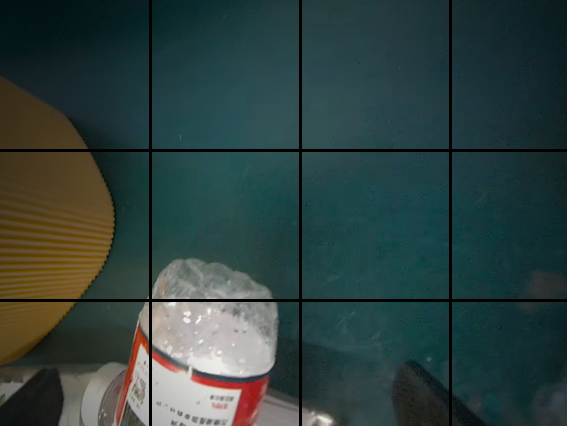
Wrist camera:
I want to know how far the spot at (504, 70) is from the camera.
21.7 cm
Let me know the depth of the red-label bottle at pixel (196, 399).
12.4 cm
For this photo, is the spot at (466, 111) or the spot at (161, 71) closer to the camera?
The spot at (466, 111)
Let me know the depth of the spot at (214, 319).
13.1 cm
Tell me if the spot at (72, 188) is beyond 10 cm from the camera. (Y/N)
Y
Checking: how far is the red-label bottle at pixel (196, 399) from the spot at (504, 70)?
22.8 cm
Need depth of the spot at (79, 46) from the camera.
32.8 cm
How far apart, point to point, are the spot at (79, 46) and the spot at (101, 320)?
27.2 cm
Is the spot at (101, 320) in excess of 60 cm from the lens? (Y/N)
N
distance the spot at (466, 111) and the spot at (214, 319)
18.3 cm
